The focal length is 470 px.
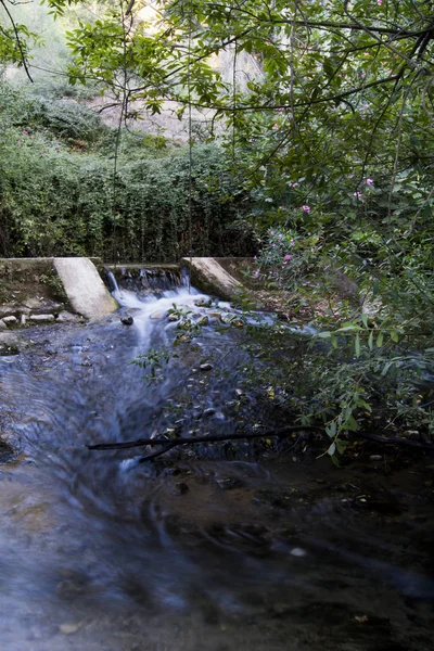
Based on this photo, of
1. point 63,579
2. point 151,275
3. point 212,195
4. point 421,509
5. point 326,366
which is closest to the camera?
point 63,579

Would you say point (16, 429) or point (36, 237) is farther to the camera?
point (36, 237)

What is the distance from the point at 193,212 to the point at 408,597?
9.28 m

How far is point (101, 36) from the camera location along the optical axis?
301cm

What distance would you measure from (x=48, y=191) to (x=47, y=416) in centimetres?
633

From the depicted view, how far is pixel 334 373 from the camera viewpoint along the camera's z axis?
2.99 metres

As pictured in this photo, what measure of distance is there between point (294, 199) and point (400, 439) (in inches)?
71.3

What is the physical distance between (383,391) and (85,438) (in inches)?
97.9

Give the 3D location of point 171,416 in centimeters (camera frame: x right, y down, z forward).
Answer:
(-40, 80, 415)

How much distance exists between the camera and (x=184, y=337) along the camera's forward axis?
559 cm

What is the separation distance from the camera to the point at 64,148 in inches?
476

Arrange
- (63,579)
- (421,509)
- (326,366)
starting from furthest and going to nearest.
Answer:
(326,366) > (421,509) > (63,579)

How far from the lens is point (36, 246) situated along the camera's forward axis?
359 inches

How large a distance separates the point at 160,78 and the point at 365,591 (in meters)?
3.23

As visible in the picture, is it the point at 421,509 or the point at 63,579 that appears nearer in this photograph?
the point at 63,579

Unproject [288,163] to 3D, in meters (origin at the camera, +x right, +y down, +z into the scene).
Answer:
(0.40, -0.91, 2.66)

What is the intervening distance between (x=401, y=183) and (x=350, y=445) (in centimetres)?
210

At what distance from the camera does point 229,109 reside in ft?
9.55

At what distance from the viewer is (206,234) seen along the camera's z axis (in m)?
10.6

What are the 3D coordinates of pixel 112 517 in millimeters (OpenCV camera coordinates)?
(-649, 1187, 2924)

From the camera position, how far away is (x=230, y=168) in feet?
11.1

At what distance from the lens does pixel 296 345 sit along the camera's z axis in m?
3.80

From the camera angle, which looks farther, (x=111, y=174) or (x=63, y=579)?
(x=111, y=174)
